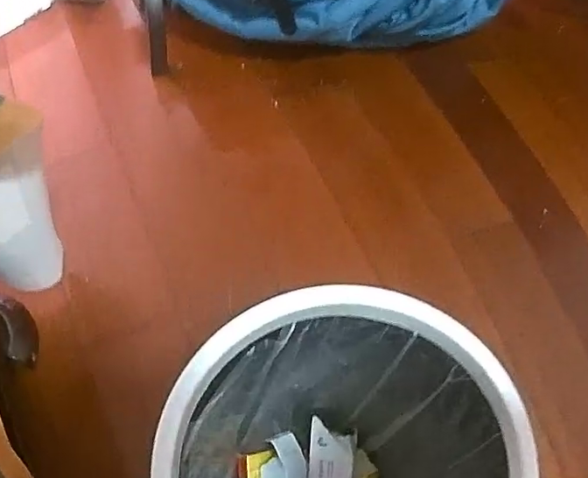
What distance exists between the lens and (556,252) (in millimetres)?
734

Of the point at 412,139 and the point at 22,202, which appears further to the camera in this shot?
the point at 412,139

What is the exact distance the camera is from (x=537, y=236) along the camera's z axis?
742 mm

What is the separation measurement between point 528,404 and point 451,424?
29.1 cm

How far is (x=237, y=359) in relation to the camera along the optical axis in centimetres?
33.9

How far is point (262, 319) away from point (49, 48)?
742 millimetres

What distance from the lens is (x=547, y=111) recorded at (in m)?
0.884

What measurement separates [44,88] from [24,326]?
41.6cm

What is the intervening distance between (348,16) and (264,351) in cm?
57.7

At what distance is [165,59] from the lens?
78.0cm

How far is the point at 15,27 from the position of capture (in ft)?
2.795

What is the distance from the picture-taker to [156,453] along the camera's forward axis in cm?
28.5

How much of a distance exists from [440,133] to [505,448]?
573 mm

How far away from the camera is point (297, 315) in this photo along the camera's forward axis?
0.345 meters

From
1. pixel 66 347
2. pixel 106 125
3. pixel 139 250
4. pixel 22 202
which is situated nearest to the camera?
pixel 22 202

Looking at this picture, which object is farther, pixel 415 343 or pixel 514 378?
pixel 514 378

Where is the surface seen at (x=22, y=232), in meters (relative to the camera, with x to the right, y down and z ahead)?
(-0.276, -0.018, 0.506)

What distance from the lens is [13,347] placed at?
542 millimetres

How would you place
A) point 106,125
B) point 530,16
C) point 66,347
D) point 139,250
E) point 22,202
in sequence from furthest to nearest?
point 530,16 → point 106,125 → point 139,250 → point 66,347 → point 22,202

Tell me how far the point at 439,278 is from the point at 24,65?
28.98 inches

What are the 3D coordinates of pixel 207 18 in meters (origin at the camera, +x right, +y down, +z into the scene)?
(-0.119, -0.336, 0.756)

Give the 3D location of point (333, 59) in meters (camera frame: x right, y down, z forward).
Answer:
(0.068, -0.302, 0.860)
